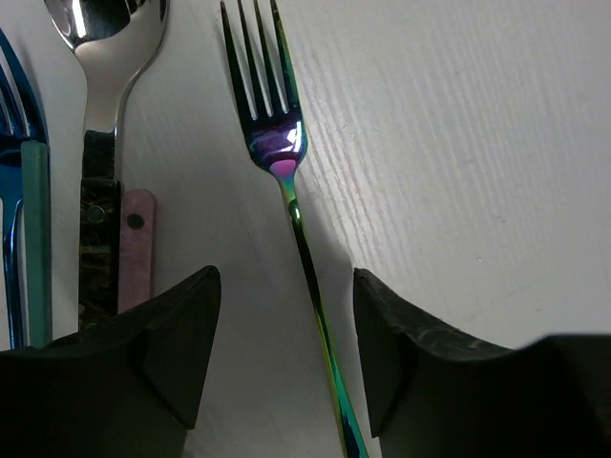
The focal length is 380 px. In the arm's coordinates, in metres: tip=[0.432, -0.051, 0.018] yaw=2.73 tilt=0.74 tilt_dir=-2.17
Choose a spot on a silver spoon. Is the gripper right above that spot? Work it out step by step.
Silver spoon: at (106, 38)
Where the gripper would land: (283, 270)
Offset right in the picture ≈ -0.058 m
Offset up in the picture ≈ 0.083 m
Picture right, in the arm's axes = (cos(yaw), sin(yaw)) = (cos(2.73), sin(2.73)) = (-0.916, 0.400)
Picture up, in the arm's axes = (-sin(yaw), cos(yaw)) = (-0.400, -0.916)
Move = offset right × picture right + offset up × picture up = -0.058 × (-0.916, 0.400) + 0.083 × (-0.400, -0.916) = (0.020, -0.099) m
Target = tip + move = (0.432, -0.051) + (0.020, -0.099) = (0.452, -0.150) m
Length of the move = √(0.020² + (-0.099)²) = 0.101 m
Lined up (within 0.02 m)? 0.101 ≥ 0.02, so no
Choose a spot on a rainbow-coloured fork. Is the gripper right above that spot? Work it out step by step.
Rainbow-coloured fork: at (275, 143)
Where the gripper would land: (283, 270)
Offset right in the picture ≈ -0.003 m
Offset up in the picture ≈ 0.051 m
Picture right, in the arm's axes = (cos(yaw), sin(yaw)) = (cos(2.73), sin(2.73)) = (-0.916, 0.400)
Picture up, in the arm's axes = (-sin(yaw), cos(yaw)) = (-0.400, -0.916)
Move = offset right × picture right + offset up × picture up = -0.003 × (-0.916, 0.400) + 0.051 × (-0.400, -0.916) = (-0.018, -0.048) m
Target = tip + move = (0.432, -0.051) + (-0.018, -0.048) = (0.414, -0.099) m
Length of the move = √((-0.018)² + (-0.048)²) = 0.051 m
Lined up (within 0.02 m)? 0.051 ≥ 0.02, so no
